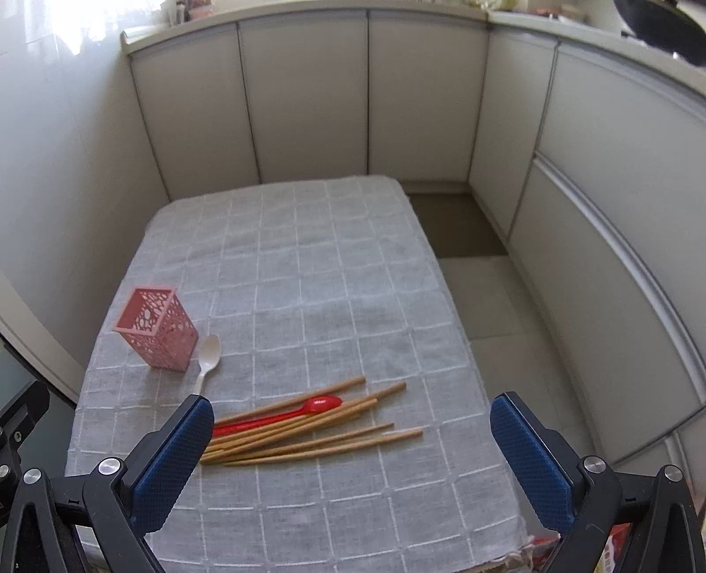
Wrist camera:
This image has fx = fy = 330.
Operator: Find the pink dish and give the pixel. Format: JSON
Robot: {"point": null}
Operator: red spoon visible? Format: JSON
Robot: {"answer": true}
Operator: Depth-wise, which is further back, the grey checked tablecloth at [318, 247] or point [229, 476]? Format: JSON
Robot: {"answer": "grey checked tablecloth at [318, 247]"}
